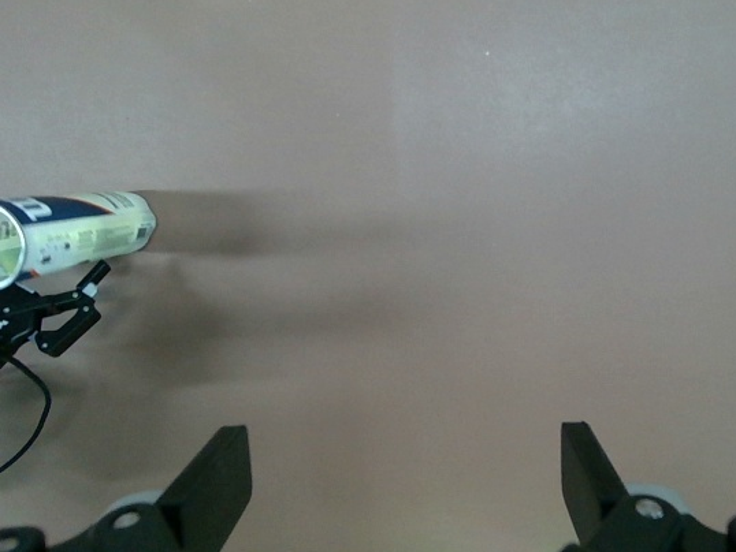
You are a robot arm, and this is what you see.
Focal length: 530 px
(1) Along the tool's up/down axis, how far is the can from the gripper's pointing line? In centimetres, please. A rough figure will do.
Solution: up by 3
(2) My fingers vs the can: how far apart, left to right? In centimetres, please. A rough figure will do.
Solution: left by 31
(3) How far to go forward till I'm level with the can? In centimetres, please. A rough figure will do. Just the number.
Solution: 28
